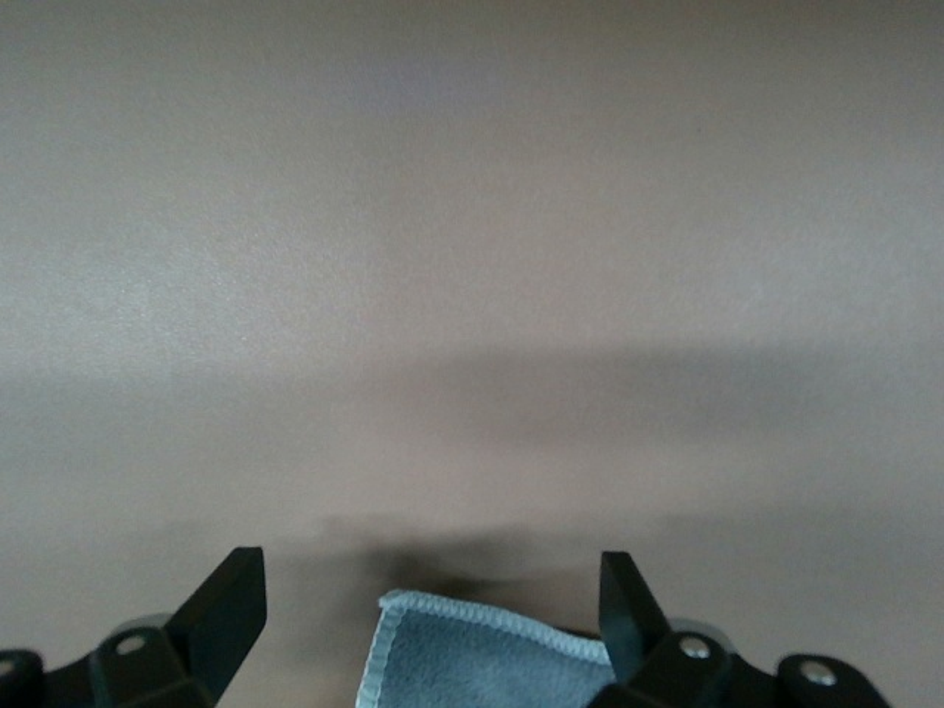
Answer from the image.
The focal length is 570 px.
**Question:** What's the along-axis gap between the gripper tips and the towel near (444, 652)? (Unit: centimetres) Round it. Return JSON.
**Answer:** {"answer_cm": 1}

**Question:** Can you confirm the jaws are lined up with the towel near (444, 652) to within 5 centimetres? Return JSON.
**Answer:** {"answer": true}

